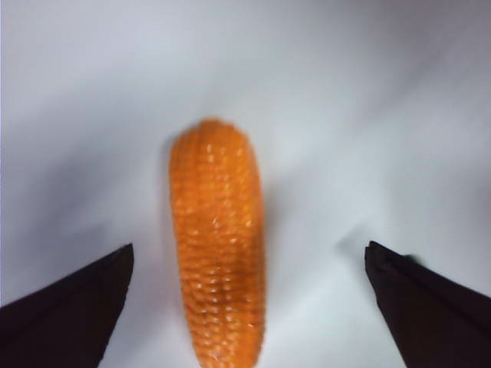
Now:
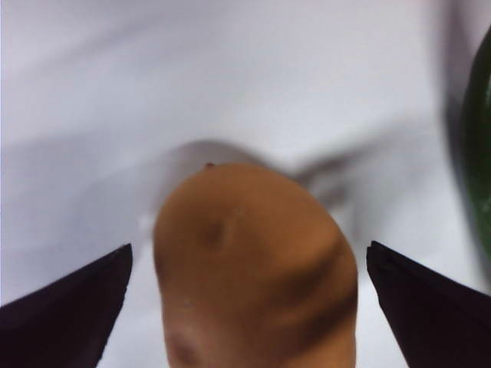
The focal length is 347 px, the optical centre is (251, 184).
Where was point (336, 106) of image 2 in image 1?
[309, 347]
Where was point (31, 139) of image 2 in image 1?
out of view
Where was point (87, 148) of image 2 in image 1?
out of view
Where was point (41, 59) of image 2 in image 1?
out of view
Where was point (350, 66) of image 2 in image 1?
[309, 317]
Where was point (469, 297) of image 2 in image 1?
on the gripper
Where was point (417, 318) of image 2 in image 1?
on the gripper
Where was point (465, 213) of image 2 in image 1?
out of view
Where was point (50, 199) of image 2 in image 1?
out of view
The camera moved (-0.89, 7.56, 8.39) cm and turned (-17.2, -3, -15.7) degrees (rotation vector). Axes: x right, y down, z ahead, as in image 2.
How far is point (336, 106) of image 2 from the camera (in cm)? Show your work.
Same point in image 1: (309, 347)
Lens distortion: small
With the camera's turn undone = (309, 347) rotated by (17.2, 3, 15.7) degrees = (292, 245)
Shift in y = 245 - 106 = 139 px
Pixels from centre = 245 - 184 = 61 px
Depth = (focal length * move down - pixels from centre * move ahead) / shift = (347 * 7.56 - 61 * 8.39) / 139 = (2623.32 - 511.79) / 139 = 2111.53 / 139 = 15.2 cm
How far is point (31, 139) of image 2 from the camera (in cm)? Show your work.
Same point in image 1: out of view, so can't triangulate
Depth by eye: about 14.4 cm
